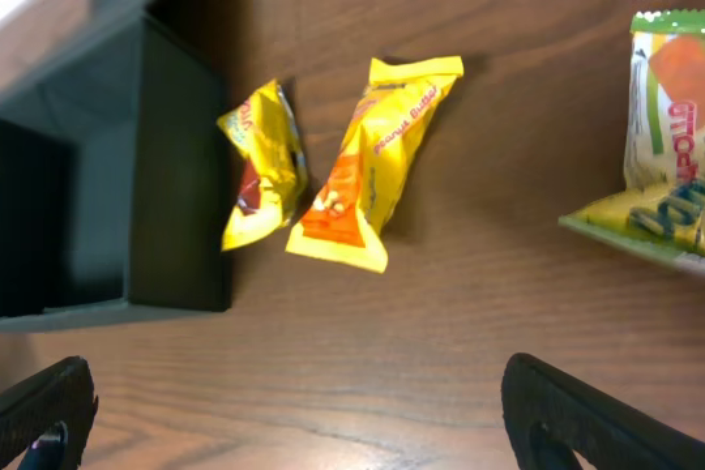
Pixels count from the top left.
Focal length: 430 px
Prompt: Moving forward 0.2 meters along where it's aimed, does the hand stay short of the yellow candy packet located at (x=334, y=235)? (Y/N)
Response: N

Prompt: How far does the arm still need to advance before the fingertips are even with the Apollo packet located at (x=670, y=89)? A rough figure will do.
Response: 10 centimeters

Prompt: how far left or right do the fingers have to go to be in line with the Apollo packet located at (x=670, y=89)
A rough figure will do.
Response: 14 centimeters right

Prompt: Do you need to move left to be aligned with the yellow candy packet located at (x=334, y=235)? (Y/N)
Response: N

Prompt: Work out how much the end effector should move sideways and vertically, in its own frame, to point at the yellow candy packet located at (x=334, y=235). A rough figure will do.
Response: 2 centimeters right, 2 centimeters down

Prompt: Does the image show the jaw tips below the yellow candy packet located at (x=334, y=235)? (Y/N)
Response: Y

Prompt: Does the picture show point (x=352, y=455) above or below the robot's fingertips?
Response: below

